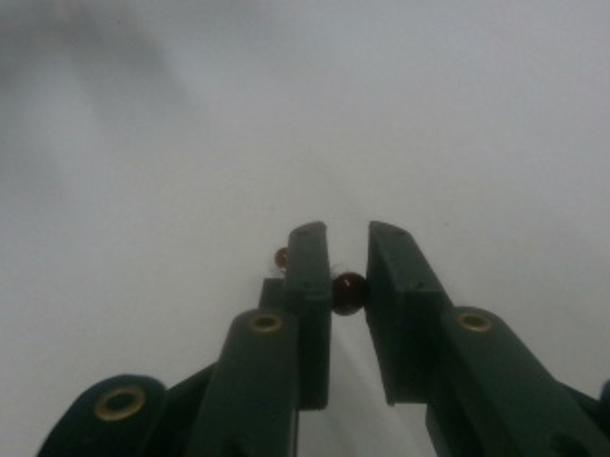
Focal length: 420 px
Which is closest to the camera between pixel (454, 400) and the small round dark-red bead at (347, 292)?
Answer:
Pixel (454, 400).
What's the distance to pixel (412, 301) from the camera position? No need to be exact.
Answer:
About 7 centimeters.
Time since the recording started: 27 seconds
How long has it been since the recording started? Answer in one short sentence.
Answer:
It has been 27 seconds since the recording started.
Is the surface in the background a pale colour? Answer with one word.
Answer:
Yes
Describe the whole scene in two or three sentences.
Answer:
A dark gripper with two jaws reaches in from the bottom of the photo over a plain, pale surface. A small, shiny dark-red ball sits between the jaws, and another small reddish-brown round object is partly hidden behind the left jaw. There is a soft grey shadow towards the upper left.
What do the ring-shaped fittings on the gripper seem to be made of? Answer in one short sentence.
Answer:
They seem to be made of a brass-coloured metal.
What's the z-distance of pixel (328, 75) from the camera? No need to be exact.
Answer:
About 22 centimeters.
